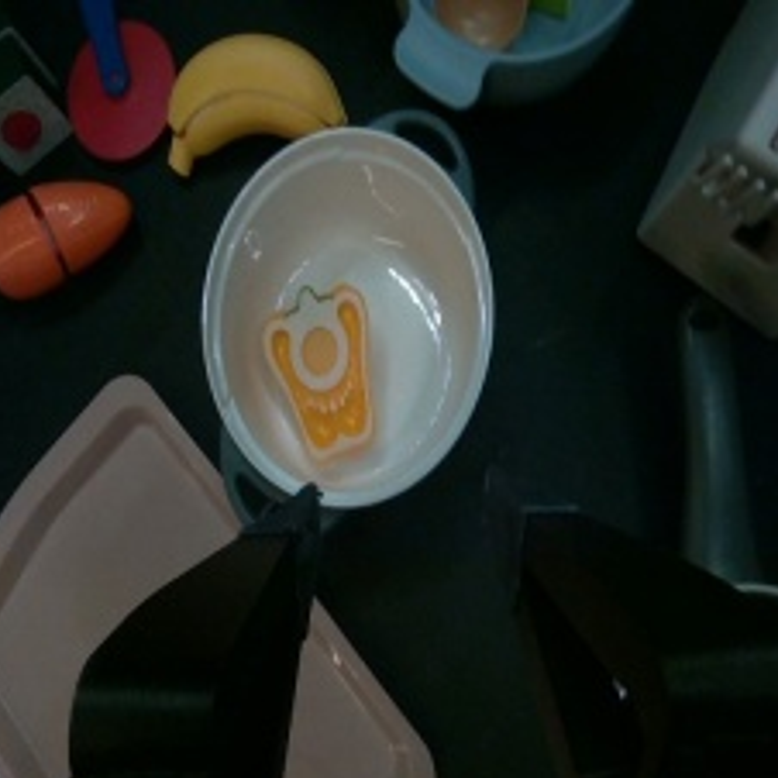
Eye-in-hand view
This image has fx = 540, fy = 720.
* **width across the white bowl @ (366, 208):** 0.11 m
* **distance camera to the pink tray:** 0.26 m
